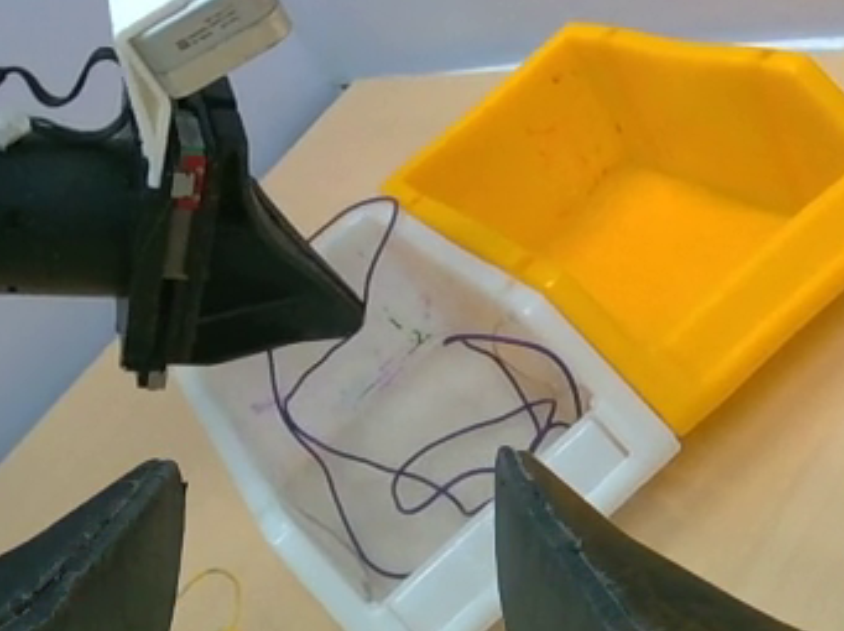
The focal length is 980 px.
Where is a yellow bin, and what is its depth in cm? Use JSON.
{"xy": [689, 194], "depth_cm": 43.3}
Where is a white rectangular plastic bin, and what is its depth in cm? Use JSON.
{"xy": [397, 387], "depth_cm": 46.2}
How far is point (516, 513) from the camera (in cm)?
12.3
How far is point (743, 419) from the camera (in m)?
0.340
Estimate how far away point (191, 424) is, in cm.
56.0
